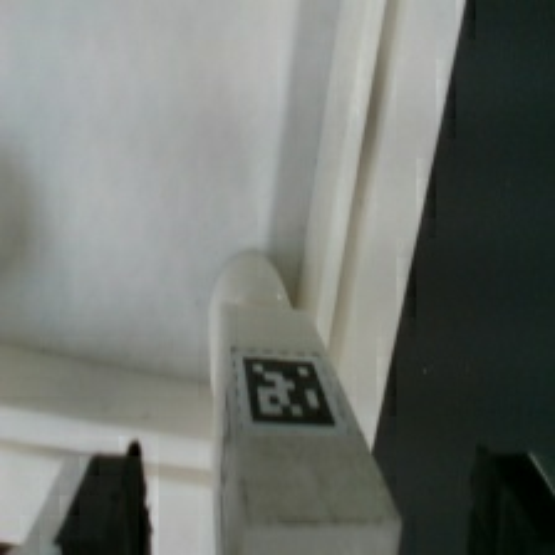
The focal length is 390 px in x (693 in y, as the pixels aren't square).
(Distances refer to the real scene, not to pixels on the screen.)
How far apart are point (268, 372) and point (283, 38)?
0.081 meters

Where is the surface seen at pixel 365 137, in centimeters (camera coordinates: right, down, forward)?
(2.9, -2.6, 13.5)

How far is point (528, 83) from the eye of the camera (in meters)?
0.177

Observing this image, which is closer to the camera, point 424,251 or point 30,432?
point 30,432

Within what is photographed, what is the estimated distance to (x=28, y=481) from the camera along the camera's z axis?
0.132m

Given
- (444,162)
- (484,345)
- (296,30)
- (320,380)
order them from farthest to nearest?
1. (484,345)
2. (444,162)
3. (296,30)
4. (320,380)

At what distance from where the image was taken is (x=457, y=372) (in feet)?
0.649

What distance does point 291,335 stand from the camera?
0.118 metres

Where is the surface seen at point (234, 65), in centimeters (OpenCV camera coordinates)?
(-1.8, -4.4, 14.8)

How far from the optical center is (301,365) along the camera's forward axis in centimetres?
10.8

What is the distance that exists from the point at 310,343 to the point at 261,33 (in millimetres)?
72

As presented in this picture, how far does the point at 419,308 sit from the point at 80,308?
147mm

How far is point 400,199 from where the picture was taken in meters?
0.141

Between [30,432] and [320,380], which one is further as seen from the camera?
[30,432]

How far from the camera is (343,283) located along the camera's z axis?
144mm

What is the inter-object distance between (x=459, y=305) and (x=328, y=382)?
4.50 inches

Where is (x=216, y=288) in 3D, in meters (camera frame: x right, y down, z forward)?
(-0.027, 0.004, 0.160)

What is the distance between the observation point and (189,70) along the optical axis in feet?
0.477

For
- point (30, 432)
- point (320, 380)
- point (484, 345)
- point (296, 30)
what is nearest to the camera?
point (320, 380)

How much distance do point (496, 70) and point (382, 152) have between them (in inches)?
2.90

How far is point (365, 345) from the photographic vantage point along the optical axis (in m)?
0.149

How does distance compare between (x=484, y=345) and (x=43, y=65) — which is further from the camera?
(x=484, y=345)
